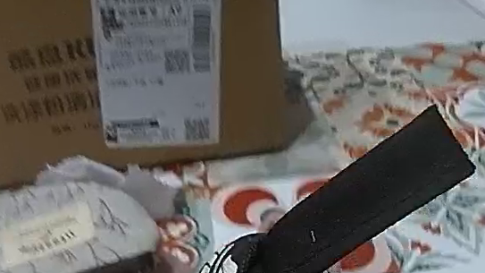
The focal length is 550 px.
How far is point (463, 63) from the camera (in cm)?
47.9
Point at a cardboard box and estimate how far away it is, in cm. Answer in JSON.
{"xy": [173, 73], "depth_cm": 32.1}
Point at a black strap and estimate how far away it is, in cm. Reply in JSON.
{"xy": [406, 170], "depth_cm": 7.7}
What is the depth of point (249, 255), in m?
0.093
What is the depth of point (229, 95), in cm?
33.6
